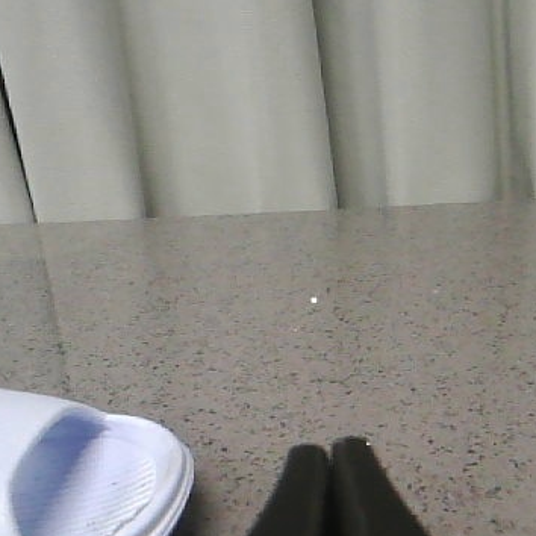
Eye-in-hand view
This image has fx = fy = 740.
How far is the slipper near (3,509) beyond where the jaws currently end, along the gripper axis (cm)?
Roughly 8.0 centimeters ahead of the tips.
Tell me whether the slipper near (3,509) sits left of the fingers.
yes
